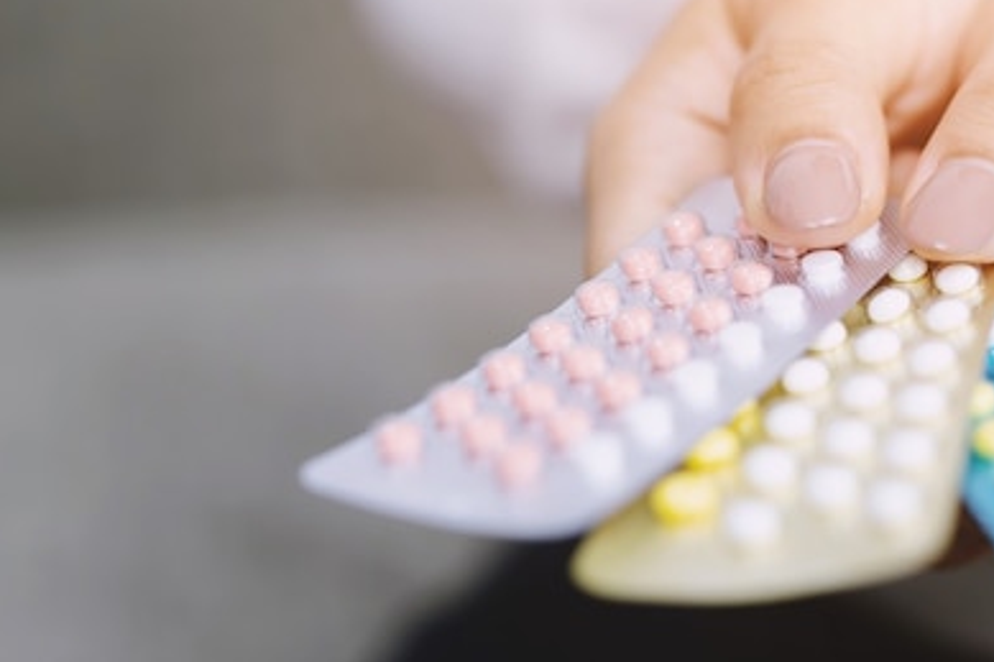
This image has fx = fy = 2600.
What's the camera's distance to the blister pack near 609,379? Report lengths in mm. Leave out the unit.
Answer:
320
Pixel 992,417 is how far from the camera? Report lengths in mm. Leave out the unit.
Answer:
316
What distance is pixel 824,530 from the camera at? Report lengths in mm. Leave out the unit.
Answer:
299
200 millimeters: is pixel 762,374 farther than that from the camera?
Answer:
yep
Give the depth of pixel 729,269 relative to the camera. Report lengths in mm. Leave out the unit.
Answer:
347
